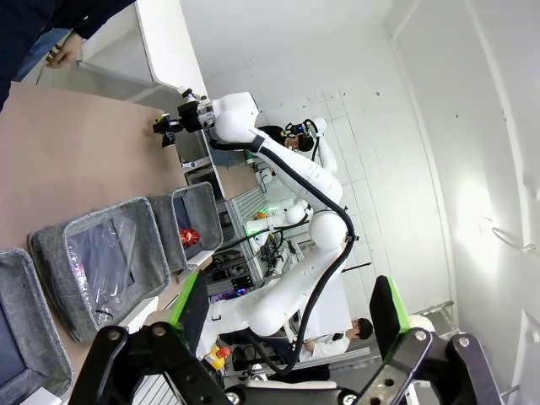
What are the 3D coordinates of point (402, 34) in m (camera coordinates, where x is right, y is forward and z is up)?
(1.334, 2.556, 1.750)

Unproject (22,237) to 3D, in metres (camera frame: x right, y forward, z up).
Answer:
(-0.433, 0.408, -0.053)

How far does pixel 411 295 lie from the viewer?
337.4cm

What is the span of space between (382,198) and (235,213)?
198.1cm

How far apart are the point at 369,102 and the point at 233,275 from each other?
7.541 feet

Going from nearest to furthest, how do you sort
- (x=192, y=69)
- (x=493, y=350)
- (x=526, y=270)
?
(x=192, y=69) → (x=526, y=270) → (x=493, y=350)

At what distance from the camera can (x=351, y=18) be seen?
8.702 feet

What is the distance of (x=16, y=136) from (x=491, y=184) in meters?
2.729

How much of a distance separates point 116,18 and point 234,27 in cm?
119.3

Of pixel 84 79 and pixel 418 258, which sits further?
pixel 418 258

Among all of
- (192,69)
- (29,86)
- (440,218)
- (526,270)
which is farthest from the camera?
(440,218)

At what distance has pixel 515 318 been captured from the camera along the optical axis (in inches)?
75.15

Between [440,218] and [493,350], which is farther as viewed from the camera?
[440,218]

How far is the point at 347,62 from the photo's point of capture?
3030 mm

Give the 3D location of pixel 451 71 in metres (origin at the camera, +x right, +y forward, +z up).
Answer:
(1.470, 2.003, 1.099)

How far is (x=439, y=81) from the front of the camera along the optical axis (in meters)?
2.274

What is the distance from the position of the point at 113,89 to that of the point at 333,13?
2.139 meters

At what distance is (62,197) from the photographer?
529 mm

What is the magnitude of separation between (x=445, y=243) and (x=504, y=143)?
183.1cm

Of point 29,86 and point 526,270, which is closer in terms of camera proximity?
point 29,86

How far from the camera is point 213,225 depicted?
1.044 metres

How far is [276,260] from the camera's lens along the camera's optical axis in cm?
229.1

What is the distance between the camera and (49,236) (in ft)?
1.327
